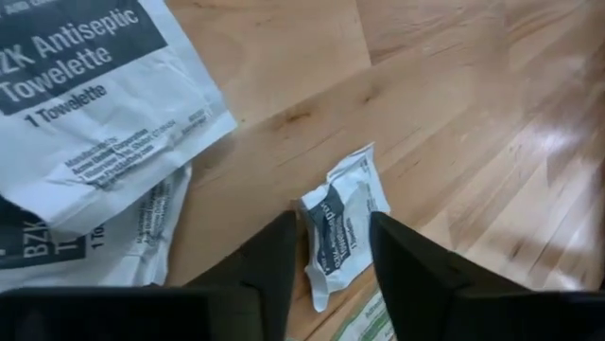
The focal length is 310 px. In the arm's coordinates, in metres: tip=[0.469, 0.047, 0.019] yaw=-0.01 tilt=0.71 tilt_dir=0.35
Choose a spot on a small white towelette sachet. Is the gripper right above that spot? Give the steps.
Small white towelette sachet: at (342, 220)
Where the gripper would land: (321, 223)
Gap right in the image ≈ 0.011 m
Gap up in the image ≈ -0.001 m
Image right, in the arm's axes = (cos(yaw), sin(yaw)) = (cos(-0.01), sin(-0.01)) = (1.000, -0.010)
Image up, in the arm's axes = (-sin(yaw), cos(yaw)) = (0.010, 1.000)
Move = gap right · image right + gap up · image up = 0.011 · (1.000, -0.010) + (-0.001) · (0.010, 1.000) = (0.011, -0.001) m
Goal = tip + move = (0.469, 0.047) + (0.011, -0.001) = (0.480, 0.046) m
Length of the move = √(0.011² + (-0.001)²) = 0.011 m
Lined up (within 0.02 m)? 0.011 < 0.02, so yes
